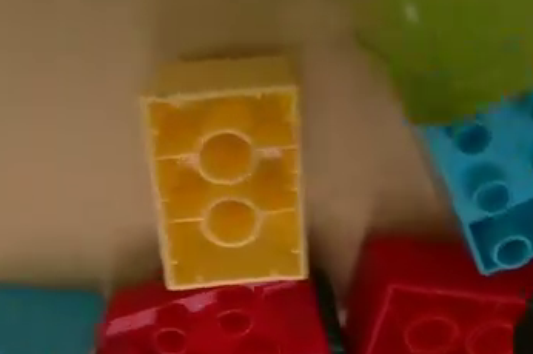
- the yellow block sideways distance from gripper: 0.4 cm to the left
- fingers to the yellow block forward along the gripper's pointing direction: 4.2 cm
